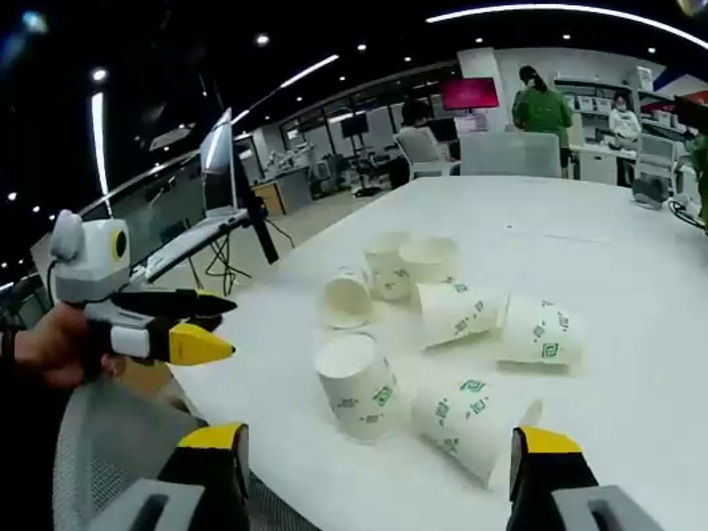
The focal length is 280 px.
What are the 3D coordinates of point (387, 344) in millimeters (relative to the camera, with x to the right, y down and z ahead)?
(40, 94, 324)

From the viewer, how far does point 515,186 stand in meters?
0.82

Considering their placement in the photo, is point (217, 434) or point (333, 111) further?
point (333, 111)

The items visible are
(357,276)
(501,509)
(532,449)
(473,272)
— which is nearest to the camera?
(532,449)

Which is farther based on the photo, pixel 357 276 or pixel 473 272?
pixel 473 272

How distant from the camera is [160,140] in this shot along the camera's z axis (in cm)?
360.0

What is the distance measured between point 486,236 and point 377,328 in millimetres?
321

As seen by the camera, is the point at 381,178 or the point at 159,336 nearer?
the point at 159,336

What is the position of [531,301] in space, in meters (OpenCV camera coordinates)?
(0.165, 0.030, 0.222)

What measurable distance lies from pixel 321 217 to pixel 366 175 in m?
1.45

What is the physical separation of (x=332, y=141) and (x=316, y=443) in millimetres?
5573

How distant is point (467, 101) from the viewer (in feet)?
7.60

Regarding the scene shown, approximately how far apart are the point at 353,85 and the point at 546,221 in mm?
5391

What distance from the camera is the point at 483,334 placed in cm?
29.0

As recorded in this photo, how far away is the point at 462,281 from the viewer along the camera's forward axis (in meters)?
0.40

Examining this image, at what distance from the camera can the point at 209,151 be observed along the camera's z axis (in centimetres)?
65.5

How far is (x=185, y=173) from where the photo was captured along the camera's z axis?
456.0 centimetres

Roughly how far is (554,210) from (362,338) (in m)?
0.64

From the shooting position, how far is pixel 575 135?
1.86m

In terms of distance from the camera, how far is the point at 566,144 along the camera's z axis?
1.68 meters

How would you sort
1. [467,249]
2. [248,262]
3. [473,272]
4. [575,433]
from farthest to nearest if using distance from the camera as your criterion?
[248,262], [467,249], [473,272], [575,433]

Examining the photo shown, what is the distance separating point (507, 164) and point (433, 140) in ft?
3.57

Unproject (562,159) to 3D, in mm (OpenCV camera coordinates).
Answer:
(1732, -976, 1777)
